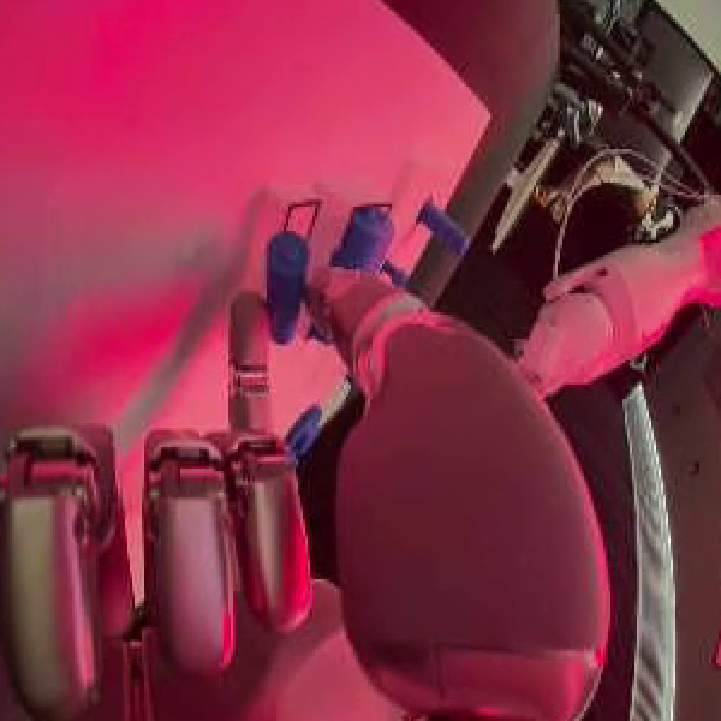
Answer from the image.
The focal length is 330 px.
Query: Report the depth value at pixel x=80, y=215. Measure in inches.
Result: about 2.3 inches
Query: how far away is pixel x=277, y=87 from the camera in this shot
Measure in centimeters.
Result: about 8.9 centimeters
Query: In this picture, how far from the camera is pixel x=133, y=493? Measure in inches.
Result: about 5.3 inches
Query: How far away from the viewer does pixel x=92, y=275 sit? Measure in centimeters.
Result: about 6.8 centimeters
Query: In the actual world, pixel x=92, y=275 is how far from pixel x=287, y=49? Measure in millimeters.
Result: about 79 millimeters
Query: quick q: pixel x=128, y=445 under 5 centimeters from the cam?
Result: no
